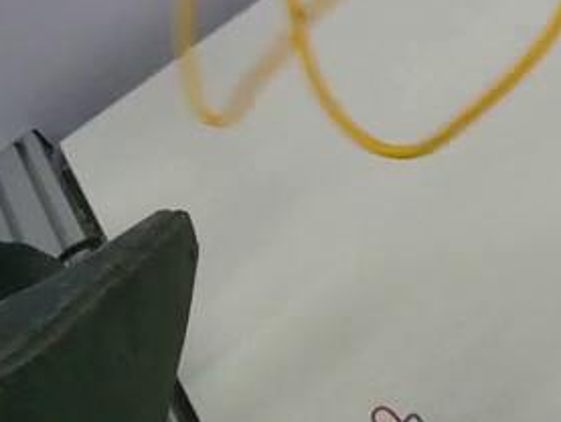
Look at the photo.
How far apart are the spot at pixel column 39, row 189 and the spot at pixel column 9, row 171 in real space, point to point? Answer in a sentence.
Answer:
The estimated distance from the spot at pixel column 9, row 171 to the spot at pixel column 39, row 189 is 5.0 centimeters.
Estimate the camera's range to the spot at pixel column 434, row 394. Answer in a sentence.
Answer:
The spot at pixel column 434, row 394 sits 46.3 centimeters from the camera.
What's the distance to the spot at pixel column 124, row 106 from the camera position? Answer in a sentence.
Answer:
The depth at the spot at pixel column 124, row 106 is 73.7 centimeters.
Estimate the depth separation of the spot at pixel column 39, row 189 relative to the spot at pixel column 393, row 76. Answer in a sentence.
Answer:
The depth gap between the spot at pixel column 393, row 76 and the farther spot at pixel column 39, row 189 is 10.3 centimeters.
